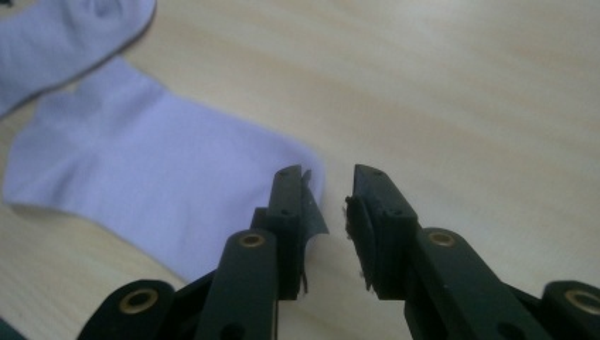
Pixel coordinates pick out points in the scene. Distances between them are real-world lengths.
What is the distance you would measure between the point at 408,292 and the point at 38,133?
0.699 ft

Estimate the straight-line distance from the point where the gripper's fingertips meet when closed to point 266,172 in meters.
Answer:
0.05

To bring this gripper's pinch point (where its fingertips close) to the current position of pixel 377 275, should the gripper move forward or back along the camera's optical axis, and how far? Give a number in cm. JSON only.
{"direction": "back", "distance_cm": 3.4}

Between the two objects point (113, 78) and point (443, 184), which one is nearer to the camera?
point (443, 184)

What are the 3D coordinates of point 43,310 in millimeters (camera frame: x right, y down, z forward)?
(-120, 66, 144)

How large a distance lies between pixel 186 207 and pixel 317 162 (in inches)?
2.74

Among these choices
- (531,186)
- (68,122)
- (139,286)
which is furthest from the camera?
(68,122)

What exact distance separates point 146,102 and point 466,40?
186 millimetres

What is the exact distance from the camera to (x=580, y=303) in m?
0.06

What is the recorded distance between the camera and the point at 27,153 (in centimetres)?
17.5

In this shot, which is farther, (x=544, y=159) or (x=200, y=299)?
(x=544, y=159)

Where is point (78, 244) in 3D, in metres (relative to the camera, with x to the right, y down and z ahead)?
(-0.111, 0.037, 0.153)

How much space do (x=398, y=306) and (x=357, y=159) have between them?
0.07 meters

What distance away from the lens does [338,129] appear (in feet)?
0.53

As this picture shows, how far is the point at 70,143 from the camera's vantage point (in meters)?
0.17

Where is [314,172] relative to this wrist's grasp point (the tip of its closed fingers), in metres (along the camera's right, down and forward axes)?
(-0.001, -0.005, 0.042)

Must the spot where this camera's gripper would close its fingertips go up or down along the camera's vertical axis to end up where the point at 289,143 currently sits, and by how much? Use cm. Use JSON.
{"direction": "up", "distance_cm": 2.0}

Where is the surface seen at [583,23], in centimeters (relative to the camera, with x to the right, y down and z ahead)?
(15.5, -8.0, 16.8)

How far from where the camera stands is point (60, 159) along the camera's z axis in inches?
6.74

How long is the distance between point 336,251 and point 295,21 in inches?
5.39

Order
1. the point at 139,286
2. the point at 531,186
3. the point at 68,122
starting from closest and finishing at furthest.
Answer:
the point at 139,286 → the point at 531,186 → the point at 68,122

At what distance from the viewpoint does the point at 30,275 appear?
150 millimetres

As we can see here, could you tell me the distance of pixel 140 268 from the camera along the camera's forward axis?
146 mm

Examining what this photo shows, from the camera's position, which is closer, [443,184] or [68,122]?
[443,184]

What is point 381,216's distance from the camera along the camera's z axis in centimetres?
7.6

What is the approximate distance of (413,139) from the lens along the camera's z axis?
15.5 centimetres

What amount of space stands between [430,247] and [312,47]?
0.14 metres
